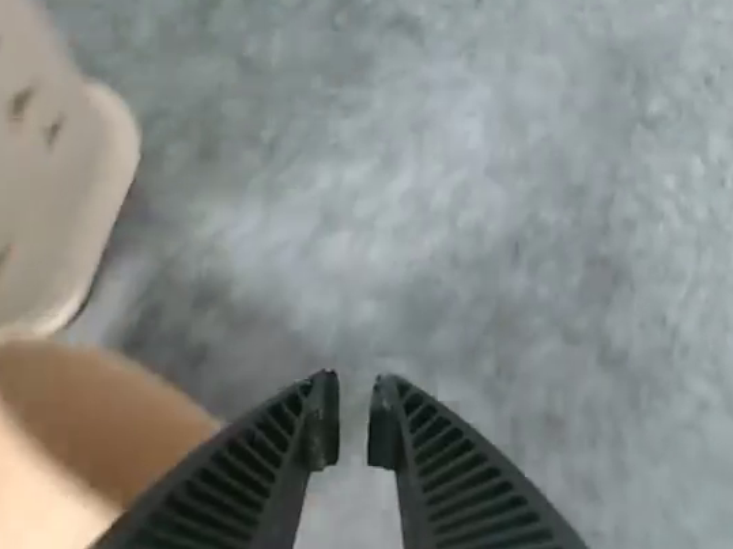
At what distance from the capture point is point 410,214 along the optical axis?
0.591 ft

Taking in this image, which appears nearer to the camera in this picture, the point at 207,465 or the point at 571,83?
the point at 207,465

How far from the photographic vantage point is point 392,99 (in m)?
0.182

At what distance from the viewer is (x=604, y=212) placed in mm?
188

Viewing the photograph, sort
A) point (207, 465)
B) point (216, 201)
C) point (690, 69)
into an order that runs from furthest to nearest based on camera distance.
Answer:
point (690, 69), point (216, 201), point (207, 465)

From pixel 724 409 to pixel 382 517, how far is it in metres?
0.113

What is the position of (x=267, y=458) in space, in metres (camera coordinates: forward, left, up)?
(0.105, 0.017, -0.031)

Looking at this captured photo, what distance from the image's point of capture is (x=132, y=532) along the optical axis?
0.272ft

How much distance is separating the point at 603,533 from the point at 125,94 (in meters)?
0.188

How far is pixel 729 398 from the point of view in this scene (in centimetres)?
19.0

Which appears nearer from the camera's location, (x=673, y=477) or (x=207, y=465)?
(x=207, y=465)

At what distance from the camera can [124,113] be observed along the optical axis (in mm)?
167

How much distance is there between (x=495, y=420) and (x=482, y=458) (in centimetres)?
8.1

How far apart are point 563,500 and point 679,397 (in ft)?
0.160

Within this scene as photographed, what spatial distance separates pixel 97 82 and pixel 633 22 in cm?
16.1

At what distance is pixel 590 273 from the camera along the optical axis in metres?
0.186

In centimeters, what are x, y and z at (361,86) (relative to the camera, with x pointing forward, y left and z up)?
(18.1, 0.2, 5.5)

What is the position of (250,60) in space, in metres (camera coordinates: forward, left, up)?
(0.177, 0.033, 0.061)

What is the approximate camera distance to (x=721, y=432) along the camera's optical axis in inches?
7.45

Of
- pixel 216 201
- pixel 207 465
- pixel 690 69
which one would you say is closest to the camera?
pixel 207 465

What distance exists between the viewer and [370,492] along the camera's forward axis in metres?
0.173

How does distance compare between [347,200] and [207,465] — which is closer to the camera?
[207,465]
